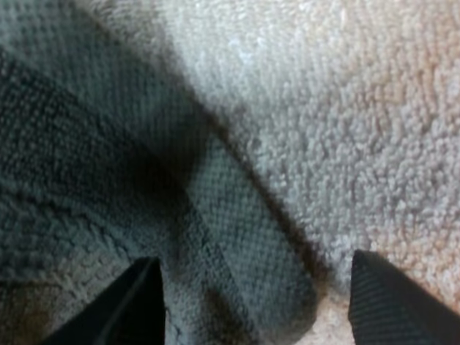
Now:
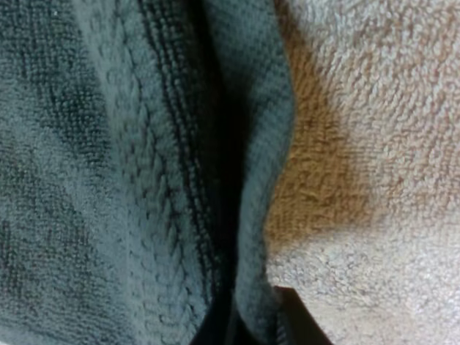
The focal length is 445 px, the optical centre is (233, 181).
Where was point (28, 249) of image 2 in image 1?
out of view
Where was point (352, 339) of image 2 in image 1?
out of view
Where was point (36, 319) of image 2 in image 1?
out of view
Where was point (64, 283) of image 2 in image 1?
out of view
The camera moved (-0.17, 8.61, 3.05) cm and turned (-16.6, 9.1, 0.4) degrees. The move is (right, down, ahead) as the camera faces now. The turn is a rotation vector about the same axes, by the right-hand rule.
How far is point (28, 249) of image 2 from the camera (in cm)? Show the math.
Match in image 1: out of view, so can't triangulate
Estimated depth ≈ 17.4 cm
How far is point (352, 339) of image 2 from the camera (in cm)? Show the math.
Match in image 1: out of view, so can't triangulate
Estimated depth ≈ 18.6 cm
